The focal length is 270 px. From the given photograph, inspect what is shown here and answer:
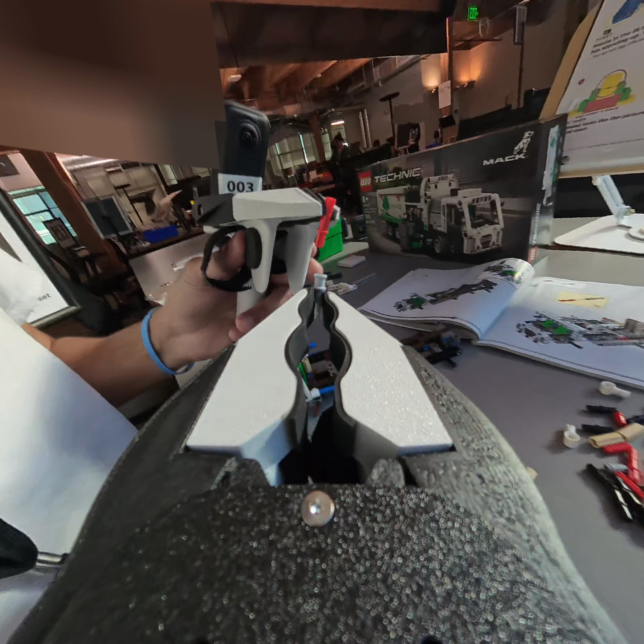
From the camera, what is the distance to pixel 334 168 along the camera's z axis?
4900 millimetres

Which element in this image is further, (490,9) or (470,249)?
(490,9)

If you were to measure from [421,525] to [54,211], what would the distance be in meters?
6.080

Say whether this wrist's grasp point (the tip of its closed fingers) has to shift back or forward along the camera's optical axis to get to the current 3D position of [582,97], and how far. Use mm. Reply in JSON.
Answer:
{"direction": "forward", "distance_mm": 230}

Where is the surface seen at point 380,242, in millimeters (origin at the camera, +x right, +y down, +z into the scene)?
(140, -189, 643)

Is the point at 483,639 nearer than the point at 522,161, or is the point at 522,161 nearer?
the point at 483,639

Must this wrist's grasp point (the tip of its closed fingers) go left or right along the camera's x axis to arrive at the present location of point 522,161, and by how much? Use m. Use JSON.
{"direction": "right", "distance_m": 0.267}

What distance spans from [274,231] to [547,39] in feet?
23.286

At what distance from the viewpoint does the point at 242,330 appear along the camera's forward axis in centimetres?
21.3

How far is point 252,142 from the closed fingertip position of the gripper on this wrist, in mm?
169

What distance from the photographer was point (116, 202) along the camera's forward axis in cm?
224.5

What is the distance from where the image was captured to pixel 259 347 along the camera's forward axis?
95 millimetres

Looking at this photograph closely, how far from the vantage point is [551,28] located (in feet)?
13.981

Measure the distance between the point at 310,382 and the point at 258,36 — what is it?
517.4cm

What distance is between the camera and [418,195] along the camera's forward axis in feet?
1.657

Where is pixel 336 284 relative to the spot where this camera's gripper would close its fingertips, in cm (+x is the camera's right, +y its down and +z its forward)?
(3.0, -6.1, 39.7)

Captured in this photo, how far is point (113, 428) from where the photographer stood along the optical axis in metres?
0.270

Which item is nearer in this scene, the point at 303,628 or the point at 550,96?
the point at 303,628

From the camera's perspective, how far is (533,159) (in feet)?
1.143

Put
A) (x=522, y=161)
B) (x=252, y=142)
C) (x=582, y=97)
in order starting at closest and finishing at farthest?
(x=252, y=142), (x=522, y=161), (x=582, y=97)

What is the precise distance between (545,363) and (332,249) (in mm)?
570

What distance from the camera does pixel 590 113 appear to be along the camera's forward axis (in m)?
0.373

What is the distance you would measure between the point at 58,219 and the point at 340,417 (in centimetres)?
425.1

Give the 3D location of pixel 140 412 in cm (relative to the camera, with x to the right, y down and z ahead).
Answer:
(-28.8, 14.4, 43.0)

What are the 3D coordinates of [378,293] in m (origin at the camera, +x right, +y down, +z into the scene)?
(0.099, -0.050, 0.475)

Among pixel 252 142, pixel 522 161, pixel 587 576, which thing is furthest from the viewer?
pixel 522 161

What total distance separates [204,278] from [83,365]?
0.673ft
